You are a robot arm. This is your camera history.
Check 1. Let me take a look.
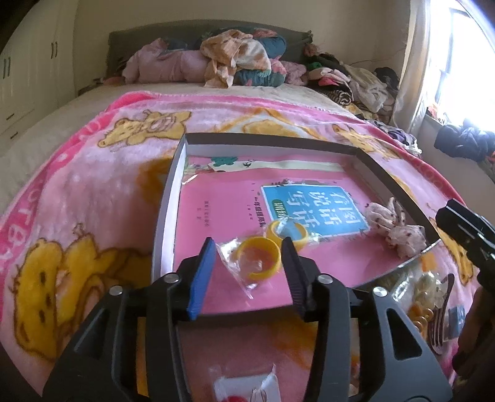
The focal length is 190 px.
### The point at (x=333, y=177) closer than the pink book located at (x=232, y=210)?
no

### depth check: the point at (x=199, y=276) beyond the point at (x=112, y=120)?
no

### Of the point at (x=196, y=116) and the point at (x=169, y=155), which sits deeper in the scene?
the point at (x=196, y=116)

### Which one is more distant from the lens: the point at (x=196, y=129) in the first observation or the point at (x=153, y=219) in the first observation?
the point at (x=196, y=129) in the first observation

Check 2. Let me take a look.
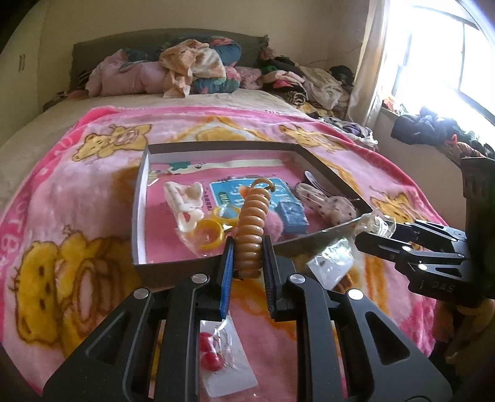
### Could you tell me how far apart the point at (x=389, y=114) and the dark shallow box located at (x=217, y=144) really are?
1918mm

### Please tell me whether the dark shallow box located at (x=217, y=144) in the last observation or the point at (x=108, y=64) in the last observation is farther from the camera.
the point at (x=108, y=64) in the last observation

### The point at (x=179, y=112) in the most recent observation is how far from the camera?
548mm

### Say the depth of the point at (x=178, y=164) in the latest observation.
311mm

